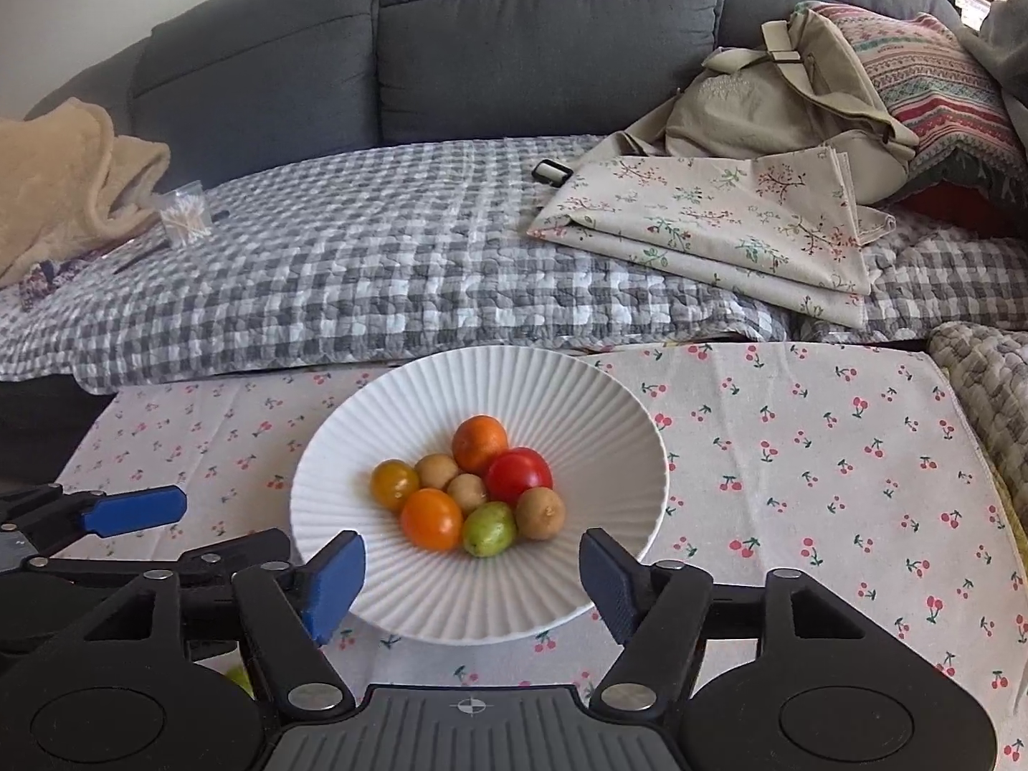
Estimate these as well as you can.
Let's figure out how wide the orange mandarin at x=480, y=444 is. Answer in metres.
0.037 m.
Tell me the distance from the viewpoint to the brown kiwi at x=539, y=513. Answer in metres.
0.274 m.
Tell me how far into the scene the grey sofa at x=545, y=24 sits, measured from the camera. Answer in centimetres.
67.1 cm.
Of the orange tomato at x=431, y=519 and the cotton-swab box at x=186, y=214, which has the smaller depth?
The orange tomato.
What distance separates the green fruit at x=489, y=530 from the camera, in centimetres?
27.9 cm.
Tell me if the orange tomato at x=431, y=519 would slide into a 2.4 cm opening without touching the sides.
Nope.
